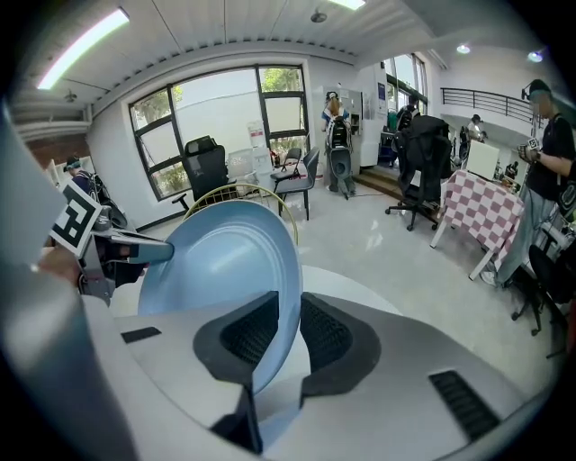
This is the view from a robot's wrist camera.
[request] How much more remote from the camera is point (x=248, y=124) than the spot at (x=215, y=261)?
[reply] 161cm
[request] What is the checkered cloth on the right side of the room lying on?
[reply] A table
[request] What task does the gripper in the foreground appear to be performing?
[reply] Handling a piece of tableware
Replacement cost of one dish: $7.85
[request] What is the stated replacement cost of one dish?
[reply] $7.85
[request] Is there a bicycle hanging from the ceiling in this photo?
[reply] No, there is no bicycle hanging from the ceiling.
